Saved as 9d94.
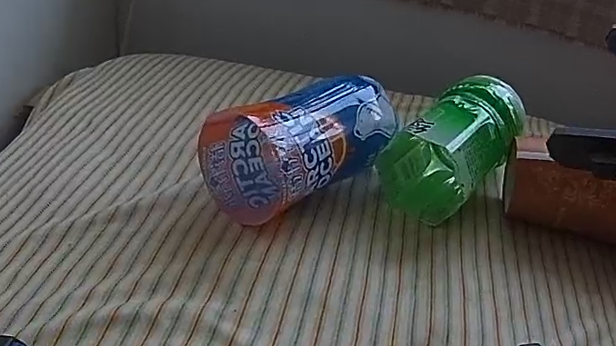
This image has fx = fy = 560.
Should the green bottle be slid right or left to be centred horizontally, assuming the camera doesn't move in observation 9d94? Left
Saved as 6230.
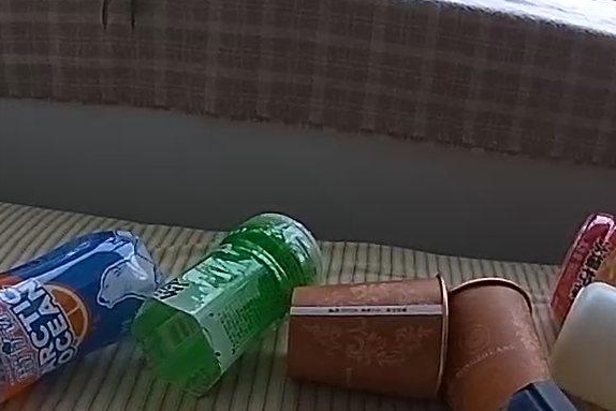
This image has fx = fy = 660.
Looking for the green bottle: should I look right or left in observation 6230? Left
